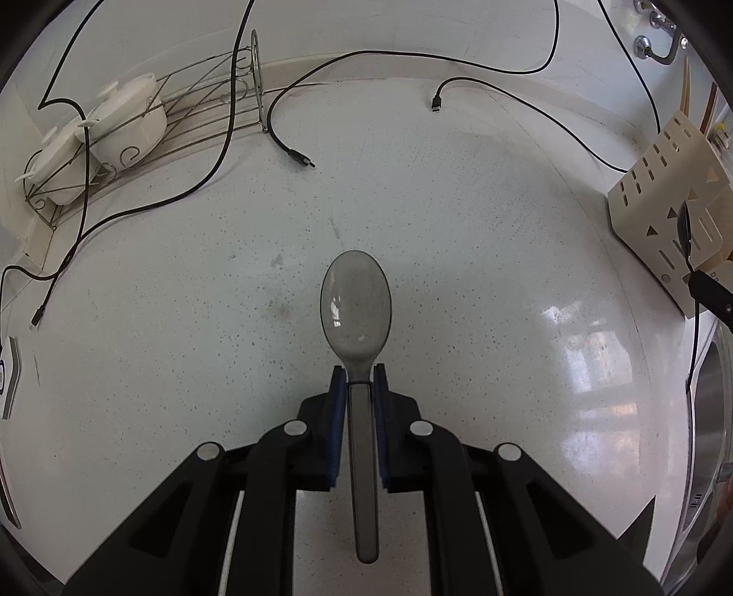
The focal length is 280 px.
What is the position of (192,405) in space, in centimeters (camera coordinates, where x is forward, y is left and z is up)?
(13.7, 10.1, -5.8)

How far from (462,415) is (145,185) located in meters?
0.326

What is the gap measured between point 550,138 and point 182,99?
1.500 feet

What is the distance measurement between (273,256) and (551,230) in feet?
0.734

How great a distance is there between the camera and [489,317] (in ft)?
0.543

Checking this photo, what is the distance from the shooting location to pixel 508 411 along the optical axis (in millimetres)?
146

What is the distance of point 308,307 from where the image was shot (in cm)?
16.2

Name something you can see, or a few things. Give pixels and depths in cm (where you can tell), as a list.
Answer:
- cream holder [664,202]
- translucent grey plastic spoon [356,307]: 12.1 cm

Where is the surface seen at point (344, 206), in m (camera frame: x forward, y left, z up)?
(0.188, 0.013, 0.071)

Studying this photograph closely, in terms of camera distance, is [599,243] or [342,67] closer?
[599,243]

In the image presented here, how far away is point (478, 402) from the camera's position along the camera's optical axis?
0.483ft

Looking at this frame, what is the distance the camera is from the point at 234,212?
0.183 metres

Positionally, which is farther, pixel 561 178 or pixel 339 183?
pixel 561 178

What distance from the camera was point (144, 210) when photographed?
18.1 cm

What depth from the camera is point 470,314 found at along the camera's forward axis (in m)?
0.165

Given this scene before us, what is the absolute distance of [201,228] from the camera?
7.00 inches

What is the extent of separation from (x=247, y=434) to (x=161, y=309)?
10.2 cm

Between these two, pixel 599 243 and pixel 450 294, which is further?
pixel 599 243
